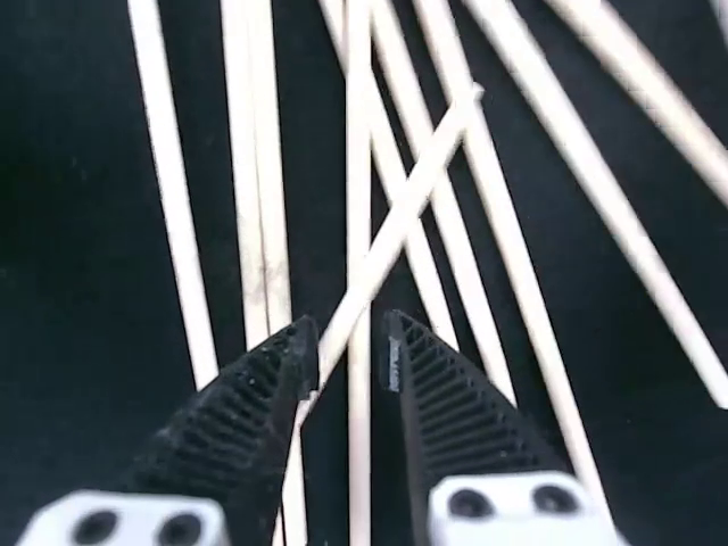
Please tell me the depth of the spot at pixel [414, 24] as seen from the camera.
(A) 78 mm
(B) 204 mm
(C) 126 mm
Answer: C
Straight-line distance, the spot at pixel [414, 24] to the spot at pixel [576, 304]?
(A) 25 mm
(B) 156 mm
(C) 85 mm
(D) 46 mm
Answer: C
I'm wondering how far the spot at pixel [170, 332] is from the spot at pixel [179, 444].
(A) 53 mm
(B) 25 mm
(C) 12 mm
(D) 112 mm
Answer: A
